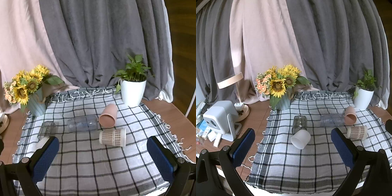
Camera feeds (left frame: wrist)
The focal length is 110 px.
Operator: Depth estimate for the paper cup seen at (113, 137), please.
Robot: 36.0 centimetres
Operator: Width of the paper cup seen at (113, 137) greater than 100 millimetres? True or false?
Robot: false
